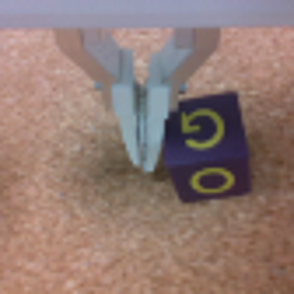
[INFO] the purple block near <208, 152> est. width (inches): 1.3
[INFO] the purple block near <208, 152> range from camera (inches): 5.8
